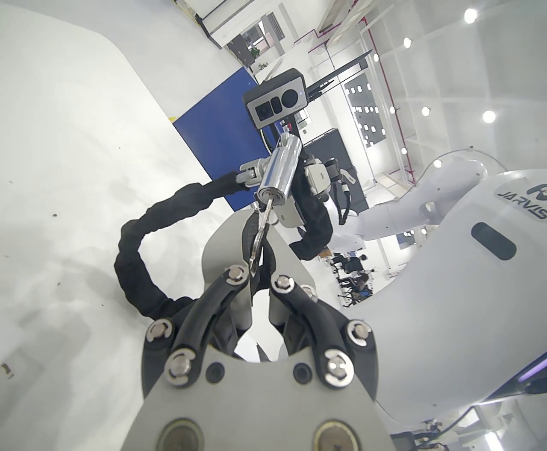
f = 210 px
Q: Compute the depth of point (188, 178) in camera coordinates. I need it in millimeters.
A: 474
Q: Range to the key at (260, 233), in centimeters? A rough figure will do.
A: 13
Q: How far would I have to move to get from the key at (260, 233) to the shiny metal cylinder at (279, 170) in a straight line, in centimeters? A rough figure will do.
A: 4
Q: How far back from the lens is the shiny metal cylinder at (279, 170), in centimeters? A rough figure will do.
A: 13
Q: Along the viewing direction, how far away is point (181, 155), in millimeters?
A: 493
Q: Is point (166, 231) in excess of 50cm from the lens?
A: nope
